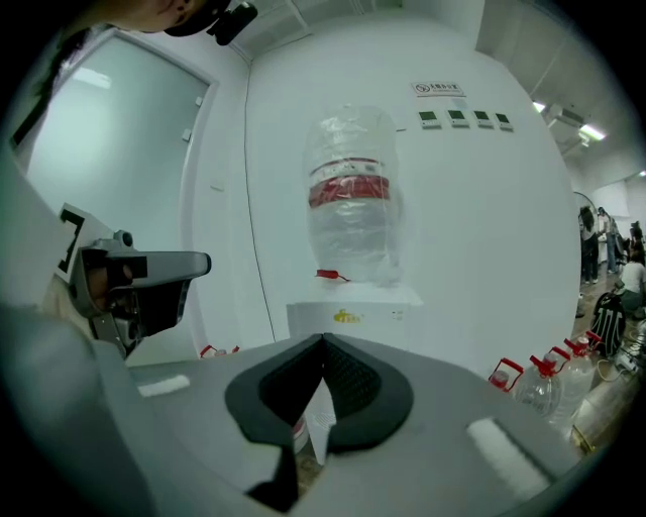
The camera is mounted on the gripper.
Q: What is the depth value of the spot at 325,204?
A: 35.2 centimetres.
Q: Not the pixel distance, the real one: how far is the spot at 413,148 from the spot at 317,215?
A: 50.0 centimetres.
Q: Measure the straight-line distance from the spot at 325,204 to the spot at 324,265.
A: 15.7 centimetres.
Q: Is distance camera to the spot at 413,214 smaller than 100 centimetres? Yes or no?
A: Yes.
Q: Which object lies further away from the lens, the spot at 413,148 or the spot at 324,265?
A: The spot at 413,148.
